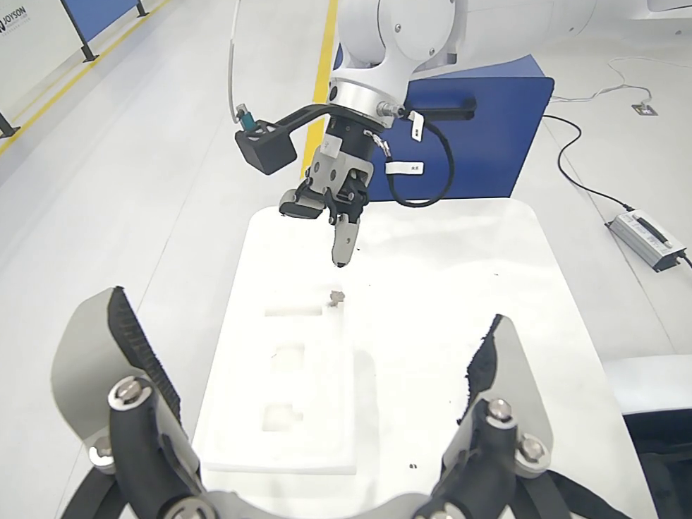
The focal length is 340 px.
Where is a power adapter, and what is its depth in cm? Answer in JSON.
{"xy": [659, 249], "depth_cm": 123.1}
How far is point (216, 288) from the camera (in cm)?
142.0
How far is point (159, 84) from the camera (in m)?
2.699
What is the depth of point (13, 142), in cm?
247.3
